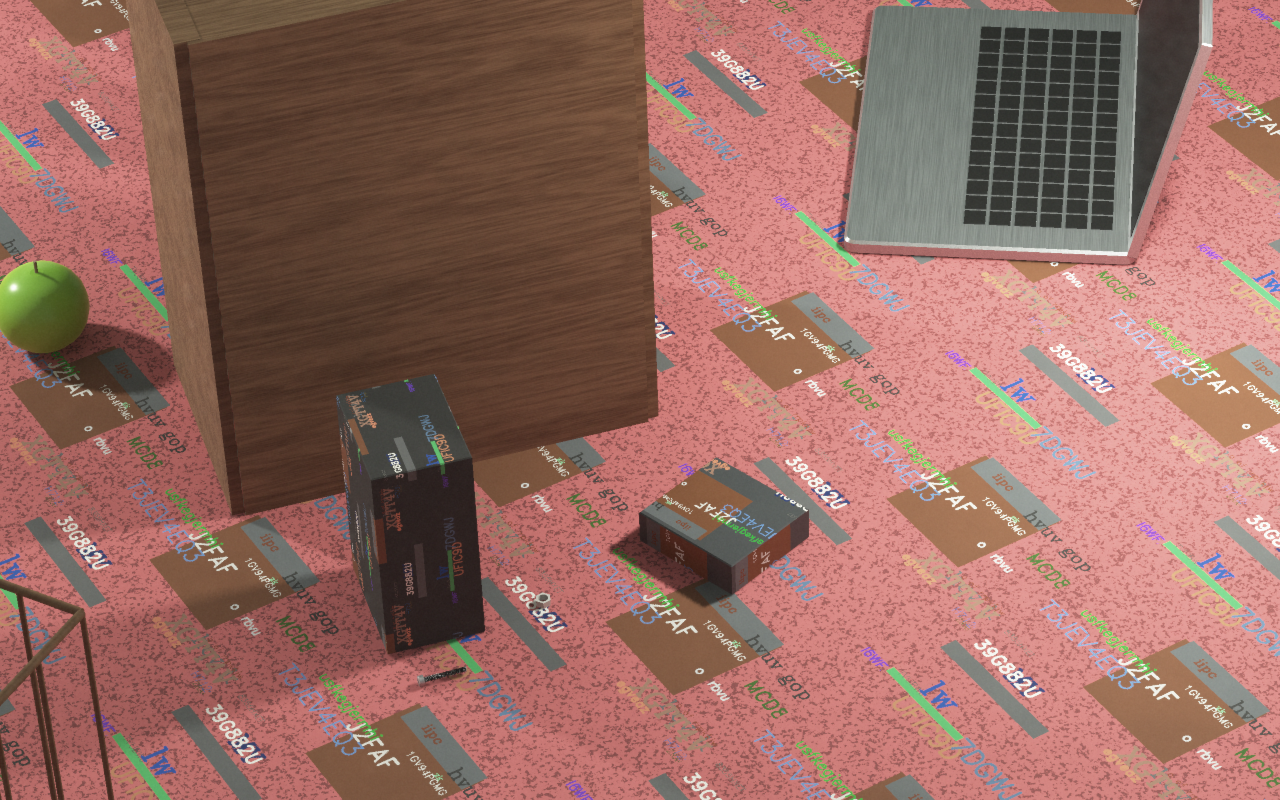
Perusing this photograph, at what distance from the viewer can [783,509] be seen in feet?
9.18

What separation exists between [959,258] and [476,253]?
1.466 ft

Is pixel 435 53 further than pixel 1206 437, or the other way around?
pixel 1206 437

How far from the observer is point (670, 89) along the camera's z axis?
3.24 metres

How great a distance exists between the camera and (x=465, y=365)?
283.1 cm

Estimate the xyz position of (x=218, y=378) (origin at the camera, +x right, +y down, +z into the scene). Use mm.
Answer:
(-286, -15, 2774)

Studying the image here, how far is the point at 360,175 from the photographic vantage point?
2705mm

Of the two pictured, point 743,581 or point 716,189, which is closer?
point 743,581

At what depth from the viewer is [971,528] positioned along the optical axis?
2816mm

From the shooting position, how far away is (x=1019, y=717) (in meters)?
2.67

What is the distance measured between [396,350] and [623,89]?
244mm

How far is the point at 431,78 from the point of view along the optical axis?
2.68m

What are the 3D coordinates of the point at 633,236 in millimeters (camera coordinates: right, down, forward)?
(-4, -112, 2810)

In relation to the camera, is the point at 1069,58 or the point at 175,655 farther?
the point at 1069,58

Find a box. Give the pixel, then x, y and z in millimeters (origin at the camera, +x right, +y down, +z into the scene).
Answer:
(724,525), at (58, 86, 2786)

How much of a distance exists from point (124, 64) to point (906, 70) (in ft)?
2.06

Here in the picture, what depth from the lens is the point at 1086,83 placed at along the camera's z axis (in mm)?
3203

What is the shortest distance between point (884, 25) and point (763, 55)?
0.329 feet
